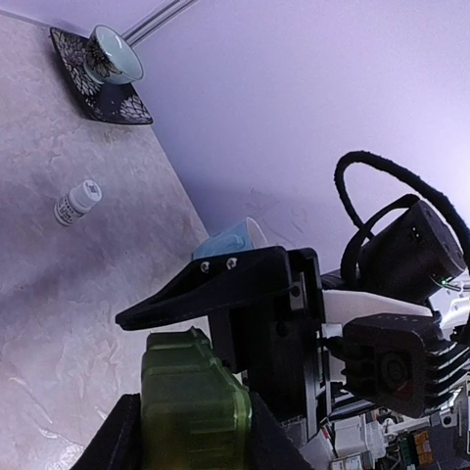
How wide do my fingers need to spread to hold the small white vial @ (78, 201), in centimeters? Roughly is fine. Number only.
3
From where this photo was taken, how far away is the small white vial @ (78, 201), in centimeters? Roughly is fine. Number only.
34
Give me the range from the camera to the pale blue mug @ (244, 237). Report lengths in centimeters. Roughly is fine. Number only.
50
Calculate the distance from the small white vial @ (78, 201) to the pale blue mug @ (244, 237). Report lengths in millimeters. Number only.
259
